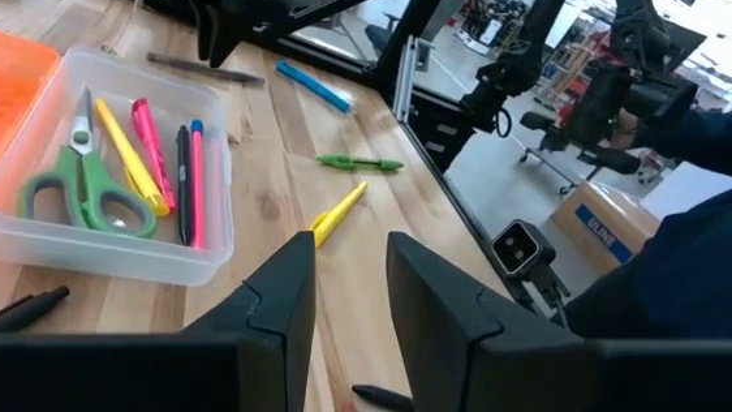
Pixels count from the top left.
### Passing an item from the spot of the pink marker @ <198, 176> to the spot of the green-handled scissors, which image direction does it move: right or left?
left

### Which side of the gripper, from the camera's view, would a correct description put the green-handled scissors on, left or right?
left

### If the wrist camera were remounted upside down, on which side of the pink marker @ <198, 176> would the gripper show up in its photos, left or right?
left

